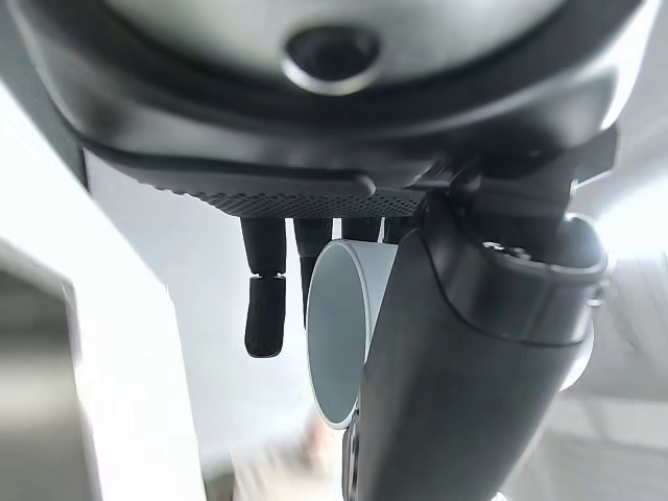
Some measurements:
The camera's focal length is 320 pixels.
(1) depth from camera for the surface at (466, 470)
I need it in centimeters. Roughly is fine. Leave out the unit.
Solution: 7
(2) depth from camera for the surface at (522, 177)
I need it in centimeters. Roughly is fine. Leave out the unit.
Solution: 5
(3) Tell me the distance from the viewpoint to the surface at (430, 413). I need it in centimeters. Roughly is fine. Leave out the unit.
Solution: 7
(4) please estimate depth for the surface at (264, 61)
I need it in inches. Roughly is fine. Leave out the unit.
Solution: 2
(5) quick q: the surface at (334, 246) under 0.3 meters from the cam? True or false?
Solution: true
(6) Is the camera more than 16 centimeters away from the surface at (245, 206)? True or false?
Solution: false
